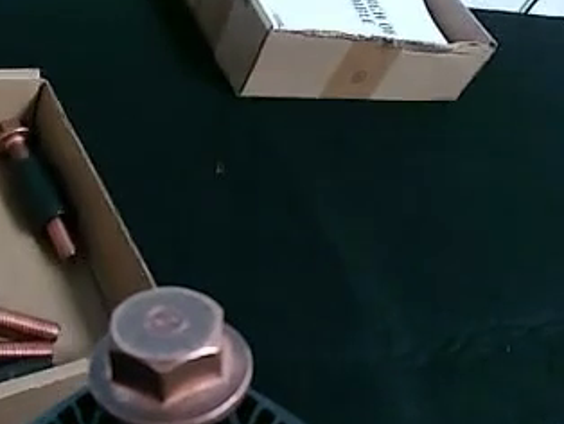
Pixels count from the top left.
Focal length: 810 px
Need depth of point (58, 221) from the camera. A rough figure will do.
Answer: 38 cm
Say whether point (35, 302) is located less than 20 cm from the camera that shot this. Yes or no?
Answer: no
What's the range from the camera to point (498, 259)? A rough figure will do.
Answer: 50 cm
I want the one farther from the camera, point (397, 259) or point (27, 299).
Answer: point (397, 259)
I'm wondering how far point (498, 259) is from point (27, 299). A rough figure will do.
Answer: 29 cm
What's the distance between point (58, 221) and point (397, 259)? A rough figure will do.
Answer: 19 cm
Point (334, 369): more than 50 cm from the lens or not? Yes or no?
Answer: no
